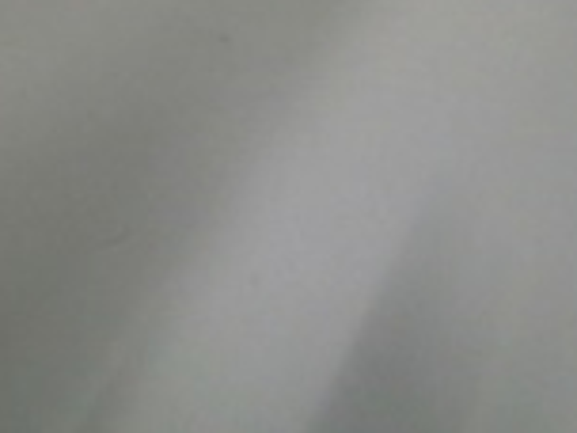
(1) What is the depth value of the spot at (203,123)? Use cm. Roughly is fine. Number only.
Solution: 17
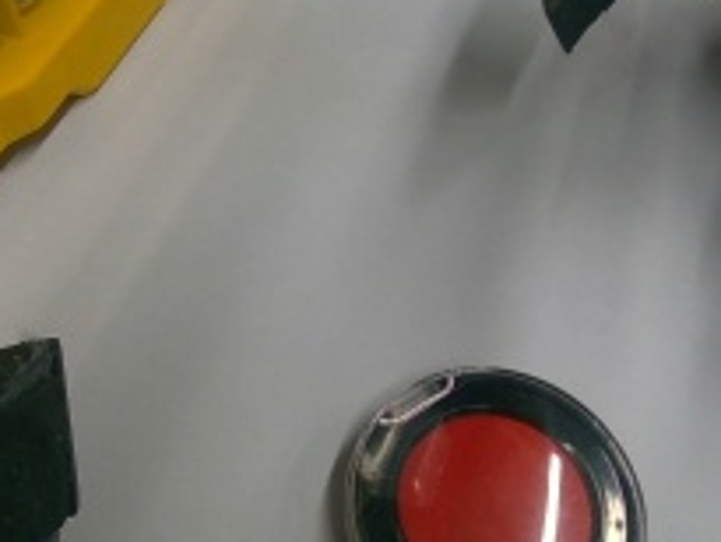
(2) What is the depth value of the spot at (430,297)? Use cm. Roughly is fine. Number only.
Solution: 19
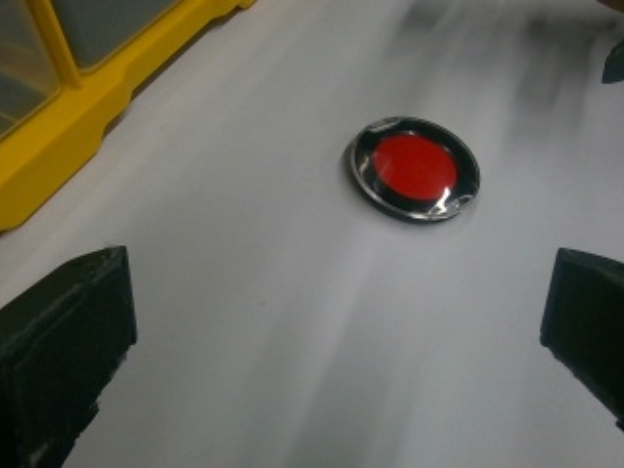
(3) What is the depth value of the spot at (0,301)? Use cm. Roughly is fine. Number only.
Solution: 15
